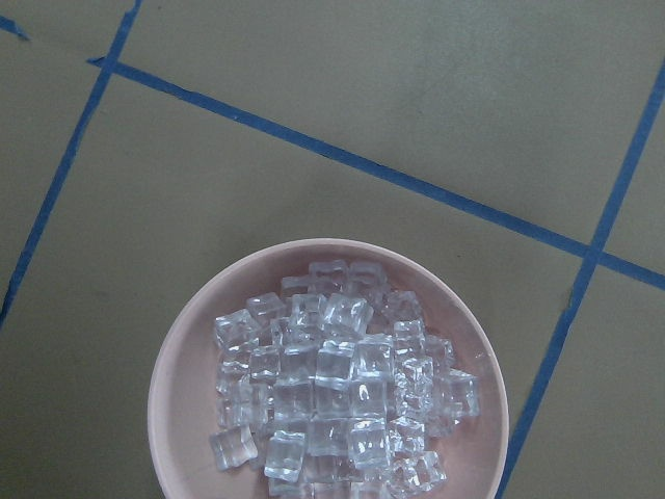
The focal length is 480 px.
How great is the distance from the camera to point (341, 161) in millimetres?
371

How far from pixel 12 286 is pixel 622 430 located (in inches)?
18.95

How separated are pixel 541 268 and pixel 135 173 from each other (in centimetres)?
32.2

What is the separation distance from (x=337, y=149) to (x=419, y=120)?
0.067 meters

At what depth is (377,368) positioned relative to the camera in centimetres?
30.2

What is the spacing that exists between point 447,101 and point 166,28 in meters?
0.231

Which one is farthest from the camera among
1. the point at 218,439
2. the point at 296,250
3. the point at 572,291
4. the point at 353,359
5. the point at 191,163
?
the point at 191,163

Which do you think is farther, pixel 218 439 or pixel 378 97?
pixel 378 97

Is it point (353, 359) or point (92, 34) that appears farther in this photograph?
point (92, 34)

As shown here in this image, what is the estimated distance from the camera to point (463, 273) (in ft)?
1.186

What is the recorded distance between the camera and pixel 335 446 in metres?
0.306

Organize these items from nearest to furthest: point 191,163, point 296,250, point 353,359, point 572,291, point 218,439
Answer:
point 296,250 → point 353,359 → point 218,439 → point 572,291 → point 191,163

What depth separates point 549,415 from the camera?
1.159ft

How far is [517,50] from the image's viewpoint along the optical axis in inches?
14.40

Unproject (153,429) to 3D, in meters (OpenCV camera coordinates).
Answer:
(-0.103, 0.103, 0.273)

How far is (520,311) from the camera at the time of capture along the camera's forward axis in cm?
35.8

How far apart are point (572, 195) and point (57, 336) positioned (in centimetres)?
41.2

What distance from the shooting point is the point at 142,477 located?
37.1cm

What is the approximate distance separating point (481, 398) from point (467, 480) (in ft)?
0.162

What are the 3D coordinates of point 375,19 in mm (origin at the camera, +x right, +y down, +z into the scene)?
(33, -178, 375)

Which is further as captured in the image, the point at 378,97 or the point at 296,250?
the point at 378,97

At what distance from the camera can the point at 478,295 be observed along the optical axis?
14.18 inches

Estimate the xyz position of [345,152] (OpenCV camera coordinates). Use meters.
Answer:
(0.009, -0.074, 0.371)
